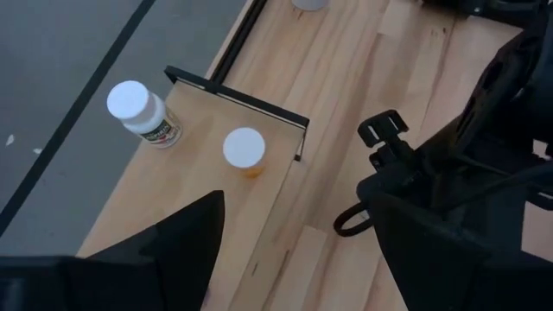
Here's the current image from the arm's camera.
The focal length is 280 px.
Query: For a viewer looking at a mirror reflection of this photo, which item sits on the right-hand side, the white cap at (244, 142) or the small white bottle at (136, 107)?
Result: The small white bottle
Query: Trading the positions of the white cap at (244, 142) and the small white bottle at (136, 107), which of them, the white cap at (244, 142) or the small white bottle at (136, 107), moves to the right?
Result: The small white bottle
